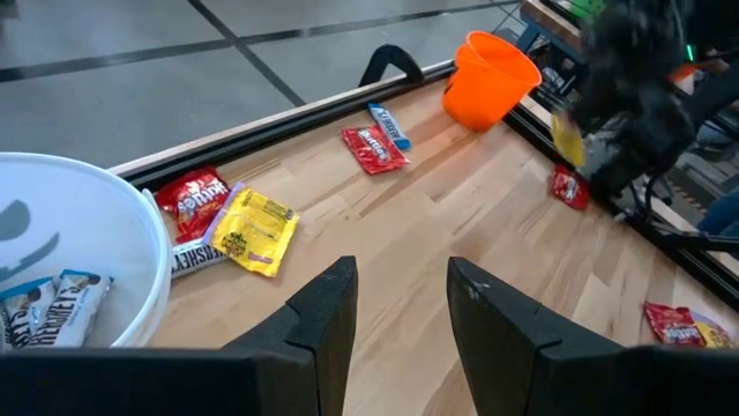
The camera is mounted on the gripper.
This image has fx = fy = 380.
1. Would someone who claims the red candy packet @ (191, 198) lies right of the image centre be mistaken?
yes
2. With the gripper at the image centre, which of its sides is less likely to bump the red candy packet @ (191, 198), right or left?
right
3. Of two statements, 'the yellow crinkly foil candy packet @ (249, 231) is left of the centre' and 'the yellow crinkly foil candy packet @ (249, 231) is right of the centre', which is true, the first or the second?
the first
